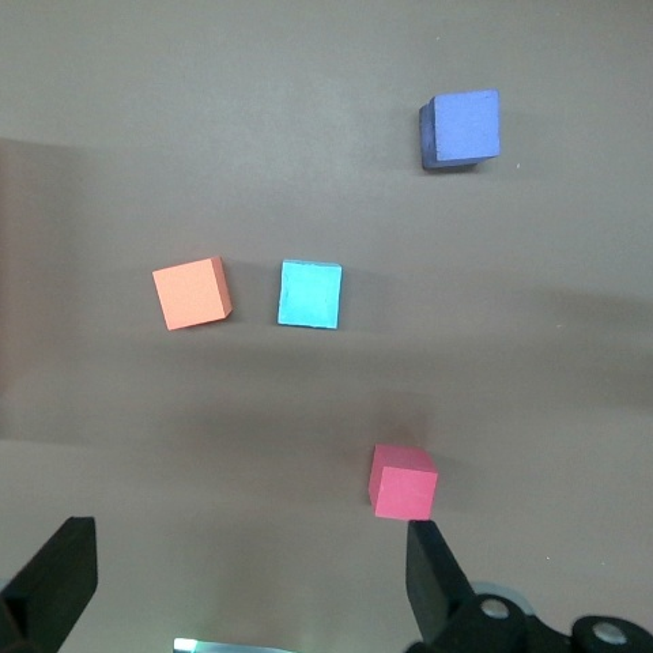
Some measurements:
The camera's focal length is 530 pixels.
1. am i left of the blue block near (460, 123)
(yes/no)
yes
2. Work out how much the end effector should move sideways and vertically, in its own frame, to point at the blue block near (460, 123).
Move 17.0 centimetres right and 22.6 centimetres up.
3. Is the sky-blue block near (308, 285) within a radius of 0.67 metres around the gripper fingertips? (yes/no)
yes
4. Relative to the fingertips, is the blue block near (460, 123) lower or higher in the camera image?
In the camera image, the blue block near (460, 123) appears higher than the fingertips.
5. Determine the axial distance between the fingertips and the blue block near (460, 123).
About 34.1 centimetres, forward only.
